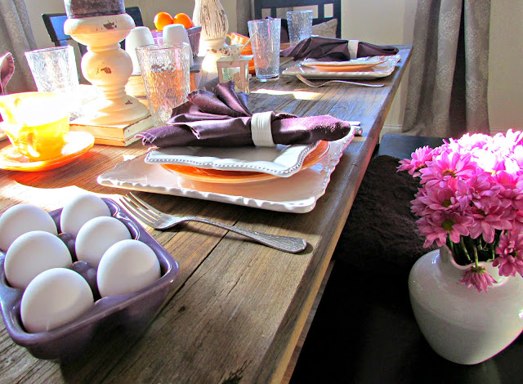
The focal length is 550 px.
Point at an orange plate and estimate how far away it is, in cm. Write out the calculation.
Pixel: (241, 174)
Edge pixels: (164, 167), (328, 151)
Size in pixels = sqrt((328 - 164)^2 + (167 - 151)^2) = 165 px
True size: about 19.1 cm
Depth = focal length * true size / size in pixels = 550 * 19.1 / 165 = 63.7 cm
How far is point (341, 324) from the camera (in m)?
0.873
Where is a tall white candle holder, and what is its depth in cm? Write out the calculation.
Pixel: (106, 68)
Edge pixels: (96, 15), (118, 123)
Size in pixels = sqrt((118 - 96)^2 + (123 - 15)^2) = 110 px
True size: about 17.4 cm
Depth = focal length * true size / size in pixels = 550 * 17.4 / 110 = 87.0 cm
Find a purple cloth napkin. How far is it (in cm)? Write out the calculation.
Pixel: (235, 123)
Edge pixels: (136, 135), (350, 127)
Size in pixels = sqrt((350 - 136)^2 + (135 - 127)^2) = 214 px
True size: about 26.3 cm
Depth = focal length * true size / size in pixels = 550 * 26.3 / 214 = 67.6 cm
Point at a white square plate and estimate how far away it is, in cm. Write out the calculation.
Pixel: (232, 194)
Edge pixels: (97, 179), (325, 184)
Size in pixels = sqrt((325 - 97)^2 + (184 - 179)^2) = 228 px
True size: about 26.1 cm
Depth = focal length * true size / size in pixels = 550 * 26.1 / 228 = 63.0 cm
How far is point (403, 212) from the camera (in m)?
1.021
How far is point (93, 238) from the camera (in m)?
0.471
